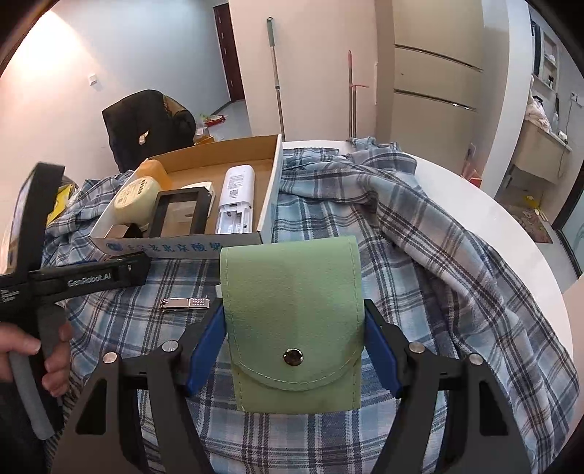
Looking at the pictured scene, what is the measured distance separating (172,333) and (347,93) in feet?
5.317

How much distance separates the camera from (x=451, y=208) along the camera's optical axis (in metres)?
0.235

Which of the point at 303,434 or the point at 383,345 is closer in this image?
the point at 383,345

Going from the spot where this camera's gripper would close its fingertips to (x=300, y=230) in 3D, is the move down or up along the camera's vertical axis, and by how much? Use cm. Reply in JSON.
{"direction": "up", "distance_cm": 5.0}

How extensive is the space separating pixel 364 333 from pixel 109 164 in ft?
7.345

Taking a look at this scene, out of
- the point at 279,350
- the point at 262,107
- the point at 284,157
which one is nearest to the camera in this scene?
the point at 279,350

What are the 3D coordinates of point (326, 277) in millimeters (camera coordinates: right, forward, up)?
(17, 105, -16)

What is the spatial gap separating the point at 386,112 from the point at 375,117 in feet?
1.089

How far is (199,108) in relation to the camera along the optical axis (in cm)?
271.4

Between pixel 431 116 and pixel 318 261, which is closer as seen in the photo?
pixel 318 261

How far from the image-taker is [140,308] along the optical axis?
0.180 m

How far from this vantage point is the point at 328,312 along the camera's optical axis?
0.101 metres

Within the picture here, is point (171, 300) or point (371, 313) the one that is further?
point (171, 300)

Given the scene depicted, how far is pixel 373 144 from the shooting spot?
0.305 meters

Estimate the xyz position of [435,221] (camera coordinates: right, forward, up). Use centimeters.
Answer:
(12.2, 16.0, 1.8)

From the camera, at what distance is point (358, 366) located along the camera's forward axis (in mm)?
96

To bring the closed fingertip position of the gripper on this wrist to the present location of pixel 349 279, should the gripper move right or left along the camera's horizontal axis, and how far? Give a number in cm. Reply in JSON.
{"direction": "right", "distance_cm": 2.7}

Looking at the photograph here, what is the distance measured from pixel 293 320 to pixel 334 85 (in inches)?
62.86

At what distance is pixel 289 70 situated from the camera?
117.9 centimetres

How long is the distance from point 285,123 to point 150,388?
1721mm

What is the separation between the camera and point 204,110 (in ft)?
9.362

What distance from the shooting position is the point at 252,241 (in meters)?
0.184

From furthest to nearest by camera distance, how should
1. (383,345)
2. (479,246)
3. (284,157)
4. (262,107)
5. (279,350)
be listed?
1. (262,107)
2. (284,157)
3. (479,246)
4. (279,350)
5. (383,345)

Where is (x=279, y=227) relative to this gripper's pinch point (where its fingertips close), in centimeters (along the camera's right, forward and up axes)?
(-1.3, 10.0, 5.3)

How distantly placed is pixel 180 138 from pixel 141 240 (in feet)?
4.545

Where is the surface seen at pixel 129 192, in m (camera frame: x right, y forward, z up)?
(-0.211, 0.233, 0.067)

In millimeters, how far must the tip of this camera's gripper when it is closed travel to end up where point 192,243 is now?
114
